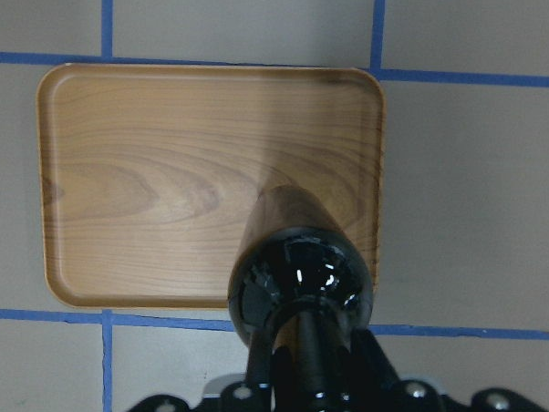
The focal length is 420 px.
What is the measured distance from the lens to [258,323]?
18.6 centimetres

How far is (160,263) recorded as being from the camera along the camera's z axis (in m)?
0.40

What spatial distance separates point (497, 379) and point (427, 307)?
0.11 meters

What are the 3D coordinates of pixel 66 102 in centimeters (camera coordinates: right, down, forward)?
(-18.9, -9.4, 38.5)

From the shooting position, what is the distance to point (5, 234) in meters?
0.40

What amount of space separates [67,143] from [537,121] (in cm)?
43.6

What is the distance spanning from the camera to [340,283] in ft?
0.61

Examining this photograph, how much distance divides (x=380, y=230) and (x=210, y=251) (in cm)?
16.2

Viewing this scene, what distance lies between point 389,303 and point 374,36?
25.1 centimetres

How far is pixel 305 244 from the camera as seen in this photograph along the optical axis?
19.3 centimetres

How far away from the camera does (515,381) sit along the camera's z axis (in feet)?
1.38

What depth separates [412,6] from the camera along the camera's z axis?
37.4cm

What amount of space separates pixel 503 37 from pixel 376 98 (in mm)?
128

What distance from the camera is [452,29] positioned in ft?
1.24

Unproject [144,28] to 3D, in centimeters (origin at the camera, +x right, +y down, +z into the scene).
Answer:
(-11.7, -15.9, 37.8)

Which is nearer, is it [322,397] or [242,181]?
[322,397]

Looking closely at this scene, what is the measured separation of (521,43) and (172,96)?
32.1cm

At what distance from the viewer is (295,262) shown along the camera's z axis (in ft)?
0.62

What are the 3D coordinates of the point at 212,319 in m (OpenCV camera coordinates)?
(-0.060, 0.111, 0.413)

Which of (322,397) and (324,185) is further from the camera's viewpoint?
(324,185)
